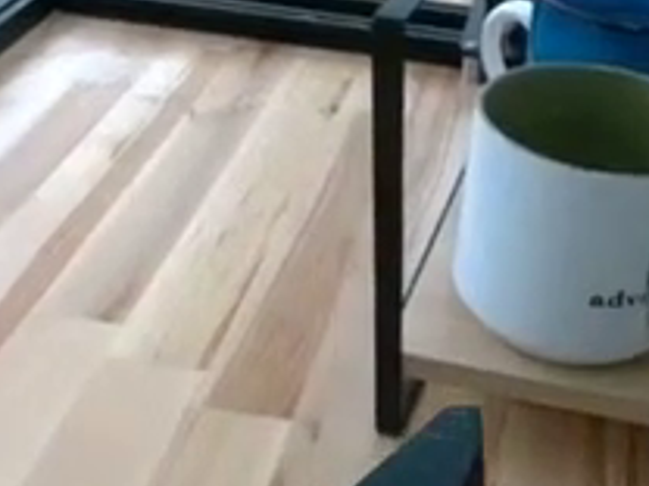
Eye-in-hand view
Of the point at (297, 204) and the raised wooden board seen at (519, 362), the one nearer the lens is the raised wooden board seen at (519, 362).
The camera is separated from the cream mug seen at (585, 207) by 344 mm.
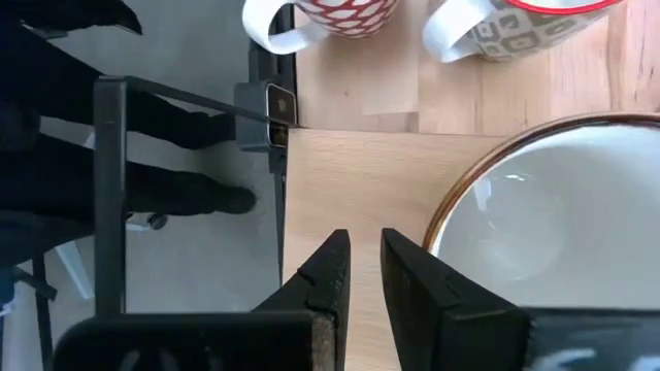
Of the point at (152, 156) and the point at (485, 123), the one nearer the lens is the point at (485, 123).
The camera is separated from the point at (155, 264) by 1302 mm.
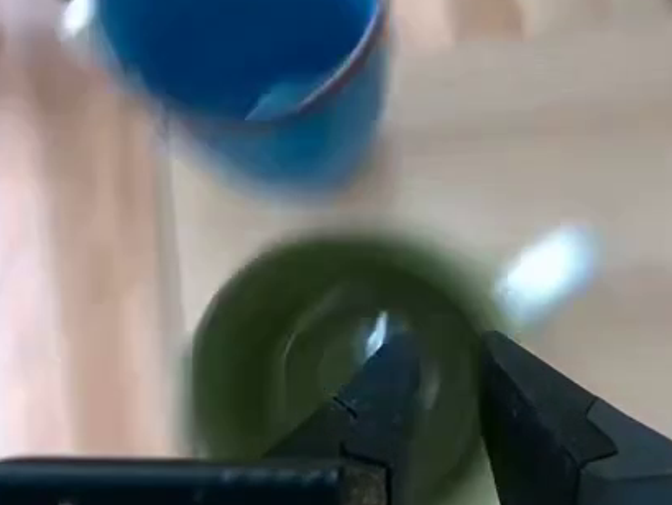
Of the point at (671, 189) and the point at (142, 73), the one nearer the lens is the point at (142, 73).
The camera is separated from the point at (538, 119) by 249 mm.
